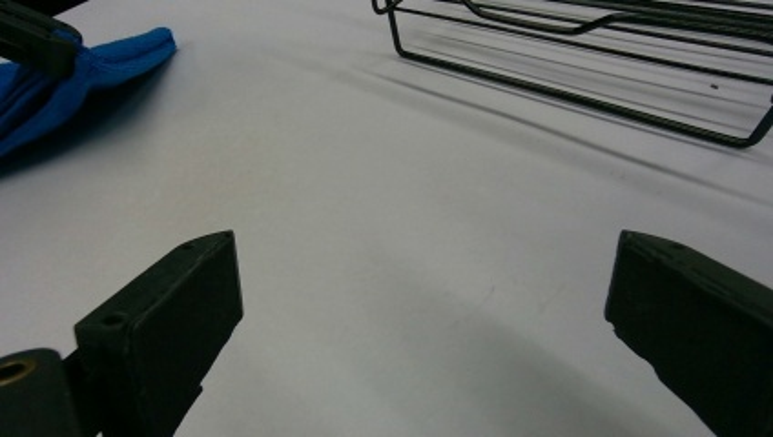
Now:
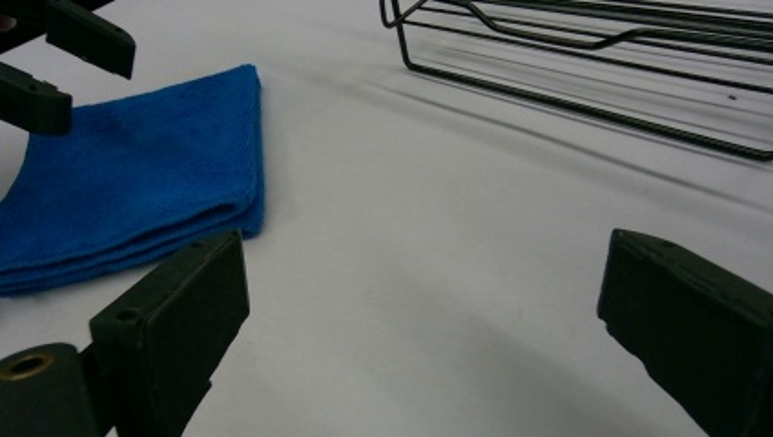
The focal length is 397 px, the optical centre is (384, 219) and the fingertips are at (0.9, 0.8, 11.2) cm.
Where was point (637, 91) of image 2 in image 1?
[621, 80]
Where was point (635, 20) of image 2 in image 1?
[615, 8]
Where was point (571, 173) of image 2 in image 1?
[553, 159]
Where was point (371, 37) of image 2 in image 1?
[367, 26]
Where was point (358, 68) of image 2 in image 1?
[351, 55]
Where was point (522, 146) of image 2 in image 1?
[507, 132]
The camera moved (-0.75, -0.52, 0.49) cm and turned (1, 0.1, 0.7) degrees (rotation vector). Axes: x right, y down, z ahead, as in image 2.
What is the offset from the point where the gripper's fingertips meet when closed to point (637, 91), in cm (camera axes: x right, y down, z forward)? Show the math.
In image 1: (621, 80)
Lens distortion: small
With the camera's turn undone = (621, 80) rotated by (-1, -0.1, -0.7) degrees = (617, 85)
Disparity in x = 617 - 637 = -20 px
Pixels from centre = 617 - 384 = 233 px
Depth = (focal length · move right - pixels from centre · move ahead) / disparity = (397 · (-0.75) - 233 · 0.49) / (-20) = (-297.75 - 114.17) / (-20) = -411.92 / (-20) = 20.6 cm
Right of the camera = (x - centre x) · depth / focal length = (637 - 384) · 20.6 / 397 = 13.1 cm
Down from the camera = (y - centre y) · depth / focal length = (91 - 219) · 20.6 / 397 = -6.6 cm
From the fingertips = (right, down, depth) - fingertips = (13.1, -6.6, 20.6) - (0.9, 0.8, 11.2) = (12.2, -7.4, 9.4) cm
If I closed now, would that point be between the fingertips? no
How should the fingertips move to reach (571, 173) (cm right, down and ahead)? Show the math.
In image 1: (553, 159)
Lens distortion: small
With the camera's turn undone = (553, 159) rotated by (-1, -0.1, -0.7) degrees = (551, 164)
Disparity in x = 551 - 571 = -20 px
Pixels from centre = 551 - 384 = 167 px
Depth = (focal length · move right - pixels from centre · move ahead) / disparity = (397 · (-0.75) - 167 · 0.49) / (-20) = (-297.75 - 81.83) / (-20) = -379.58 / (-20) = 19.0 cm
Right of the camera = (x - centre x) · depth / focal length = (571 - 384) · 19.0 / 397 = 8.9 cm
Down from the camera = (y - centre y) · depth / focal length = (173 - 219) · 19.0 / 397 = -2.2 cm
From the fingertips = (right, down, depth) - fingertips = (8.9, -2.2, 19.0) - (0.9, 0.8, 11.2) = (8.0, -3.0, 7.8) cm
If I closed now, would that point be between the fingertips? no
